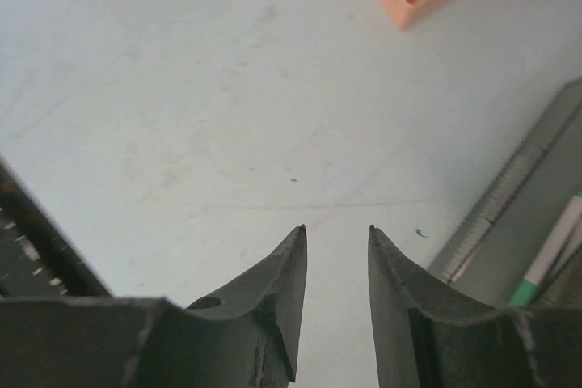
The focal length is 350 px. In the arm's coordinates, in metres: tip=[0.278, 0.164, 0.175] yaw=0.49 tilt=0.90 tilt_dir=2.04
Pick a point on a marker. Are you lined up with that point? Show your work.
Marker: at (576, 206)
Spot straight below the gripper: (332, 214)
Offset right in the picture ≈ 0.213 m
Offset up in the picture ≈ 0.009 m
Picture right, in the arm's axes = (cos(yaw), sin(yaw)) = (cos(0.49), sin(0.49)) = (0.882, 0.471)
Picture up, in the arm's axes = (-sin(yaw), cos(yaw)) = (-0.471, 0.882)
Move = offset right · picture right + offset up · picture up = 0.213 · (0.882, 0.471) + 0.009 · (-0.471, 0.882) = (0.184, 0.108) m
New position = tip + move = (0.278, 0.164) + (0.184, 0.108) = (0.462, 0.272) m
Distance to move = √(0.184² + 0.108²) = 0.213 m
Lined up (within 0.02 m)? 0.213 ≥ 0.02, so no
